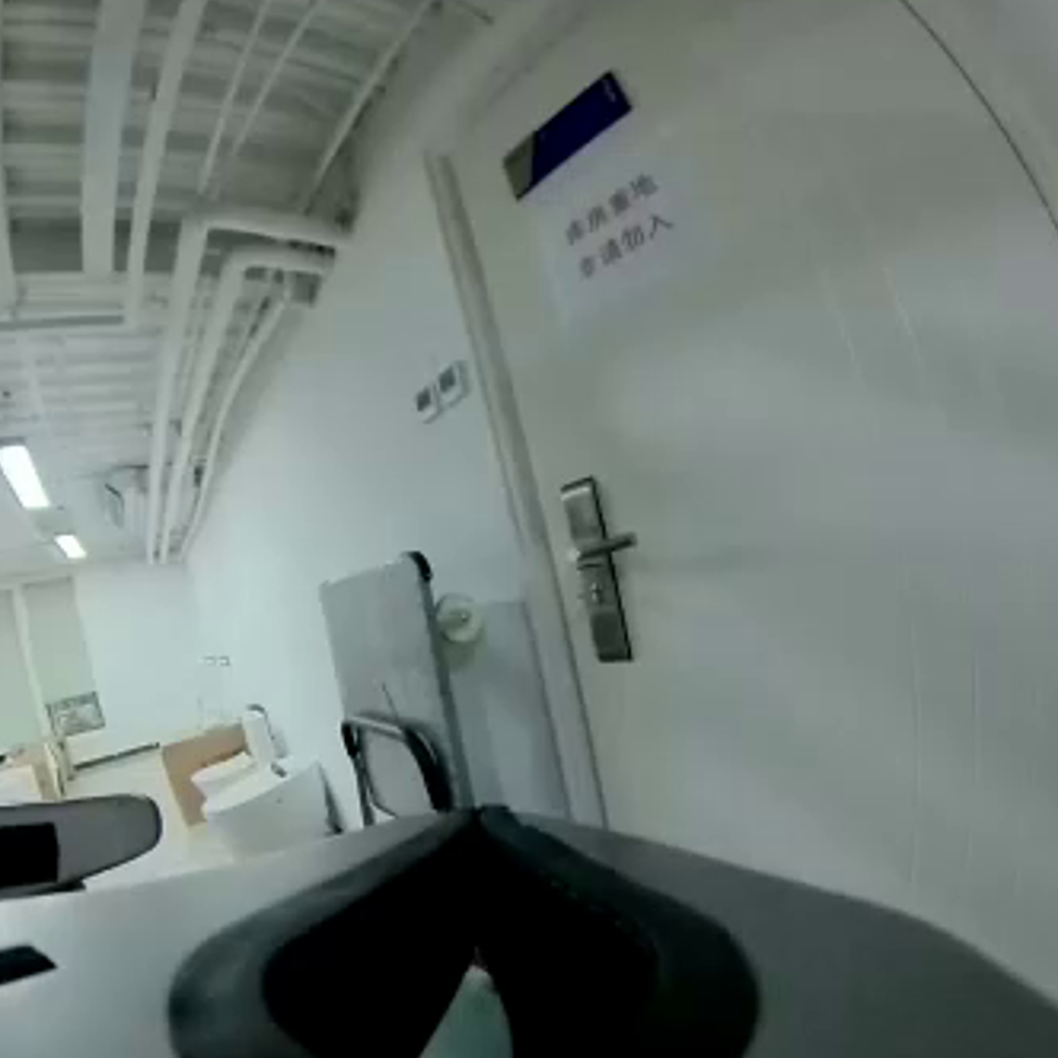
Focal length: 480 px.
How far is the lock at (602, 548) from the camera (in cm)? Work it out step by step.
Physical span ≈ 32.1 cm
Endpoints: (589, 480), (624, 662)
Apparent span = sqrt((624 - 589)^2 + (662 - 480)^2) = 185 px
Depth = focal length * physical span / apparent span = 480 * 32.1 / 185 = 83.3 cm
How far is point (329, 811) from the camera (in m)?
2.409
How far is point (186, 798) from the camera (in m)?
2.808
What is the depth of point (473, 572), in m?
1.139
